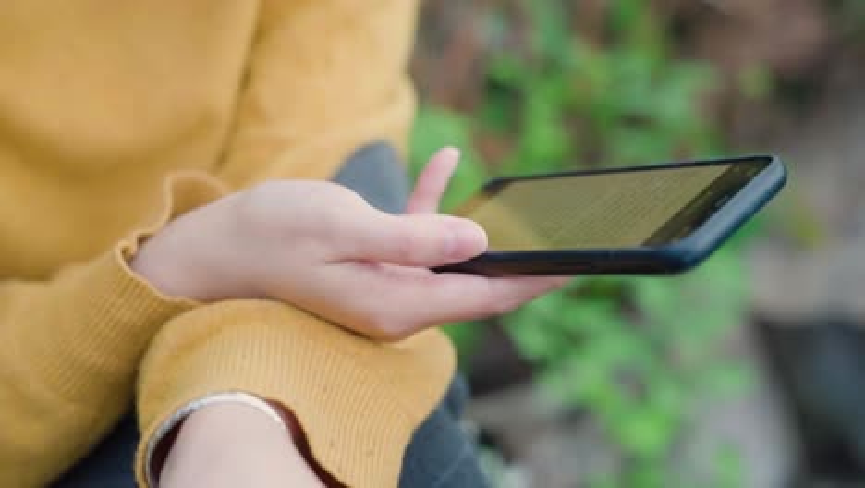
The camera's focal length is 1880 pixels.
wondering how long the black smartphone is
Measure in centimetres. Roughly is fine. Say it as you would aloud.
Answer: thirteen centimetres
